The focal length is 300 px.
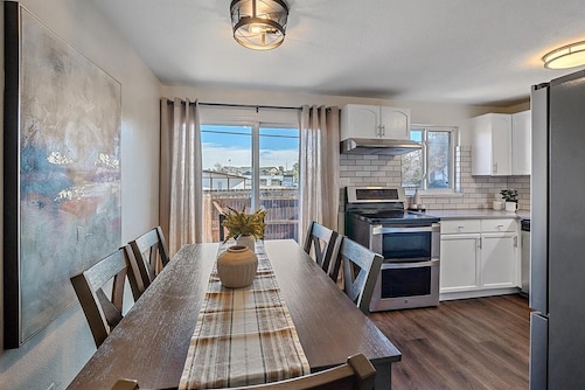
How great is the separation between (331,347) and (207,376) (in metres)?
0.35

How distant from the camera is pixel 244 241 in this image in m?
1.75

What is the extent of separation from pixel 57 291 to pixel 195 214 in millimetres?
1868

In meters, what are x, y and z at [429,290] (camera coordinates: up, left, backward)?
(-0.94, -1.36, -3.05)

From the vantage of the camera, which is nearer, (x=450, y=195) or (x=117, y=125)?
(x=117, y=125)

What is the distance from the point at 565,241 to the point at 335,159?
245 cm

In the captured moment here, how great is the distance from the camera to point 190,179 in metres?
3.12

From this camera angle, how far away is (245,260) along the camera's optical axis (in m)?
1.32

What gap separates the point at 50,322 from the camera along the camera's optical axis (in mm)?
1300

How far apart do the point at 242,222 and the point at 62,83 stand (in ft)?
3.38

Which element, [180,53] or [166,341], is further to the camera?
[180,53]

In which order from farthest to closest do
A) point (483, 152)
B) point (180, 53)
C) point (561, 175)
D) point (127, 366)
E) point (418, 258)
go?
point (483, 152)
point (418, 258)
point (180, 53)
point (561, 175)
point (127, 366)

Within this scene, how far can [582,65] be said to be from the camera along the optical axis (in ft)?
8.38

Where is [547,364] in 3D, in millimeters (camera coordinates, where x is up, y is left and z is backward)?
(-629, -945, -1153)

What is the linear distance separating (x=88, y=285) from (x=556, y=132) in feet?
5.62

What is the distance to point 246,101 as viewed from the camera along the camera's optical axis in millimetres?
3346

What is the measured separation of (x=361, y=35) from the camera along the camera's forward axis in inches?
81.0

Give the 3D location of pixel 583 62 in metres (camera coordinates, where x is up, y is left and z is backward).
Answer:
(1.04, -2.27, -2.33)

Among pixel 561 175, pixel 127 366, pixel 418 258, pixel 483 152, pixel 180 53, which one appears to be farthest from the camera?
pixel 483 152

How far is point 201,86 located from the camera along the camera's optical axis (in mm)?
3204

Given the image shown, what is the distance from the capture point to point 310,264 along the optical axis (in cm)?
172

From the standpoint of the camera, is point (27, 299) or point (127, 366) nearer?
point (127, 366)

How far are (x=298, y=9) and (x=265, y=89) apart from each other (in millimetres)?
1612
